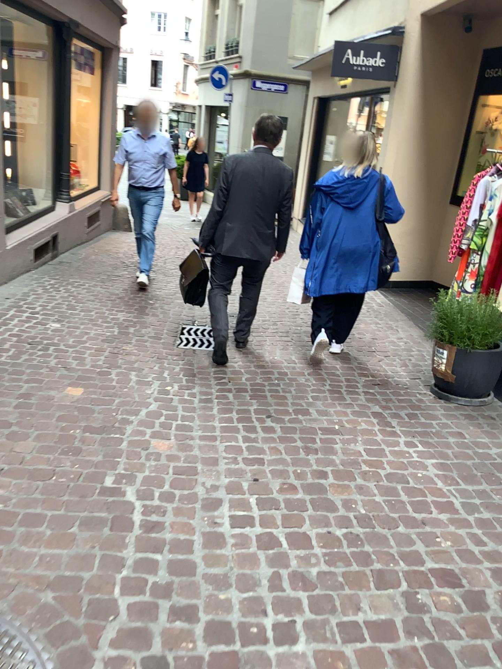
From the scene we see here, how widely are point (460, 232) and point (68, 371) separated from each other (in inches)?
112

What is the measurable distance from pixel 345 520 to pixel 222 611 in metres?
0.69

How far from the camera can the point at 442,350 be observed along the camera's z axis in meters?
3.45

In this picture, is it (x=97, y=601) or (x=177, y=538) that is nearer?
(x=97, y=601)

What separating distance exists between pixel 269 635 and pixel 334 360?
2.54 meters

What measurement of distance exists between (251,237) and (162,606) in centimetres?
244

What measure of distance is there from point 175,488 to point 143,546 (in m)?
0.38

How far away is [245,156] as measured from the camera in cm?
356

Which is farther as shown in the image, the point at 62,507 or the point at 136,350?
the point at 136,350

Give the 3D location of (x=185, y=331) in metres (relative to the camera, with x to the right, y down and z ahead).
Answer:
(-0.48, 0.04, 4.18)

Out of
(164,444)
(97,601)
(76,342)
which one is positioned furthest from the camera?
(76,342)

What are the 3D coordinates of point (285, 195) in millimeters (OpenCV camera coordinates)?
(235, -881, 3723)

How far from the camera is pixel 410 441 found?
291cm

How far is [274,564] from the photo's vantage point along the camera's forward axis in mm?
1943

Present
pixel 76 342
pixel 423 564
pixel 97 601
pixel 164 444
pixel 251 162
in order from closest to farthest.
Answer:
pixel 97 601, pixel 423 564, pixel 164 444, pixel 251 162, pixel 76 342

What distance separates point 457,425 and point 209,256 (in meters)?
1.89

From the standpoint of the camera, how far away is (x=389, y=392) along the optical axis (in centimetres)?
354

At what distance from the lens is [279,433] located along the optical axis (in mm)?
2904

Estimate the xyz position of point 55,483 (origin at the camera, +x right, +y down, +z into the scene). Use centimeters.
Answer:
(-79, 63, 225)

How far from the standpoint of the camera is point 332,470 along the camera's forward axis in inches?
102

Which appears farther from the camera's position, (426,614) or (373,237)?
(373,237)

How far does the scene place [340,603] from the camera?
1.79 meters

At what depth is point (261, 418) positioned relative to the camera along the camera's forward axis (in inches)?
121
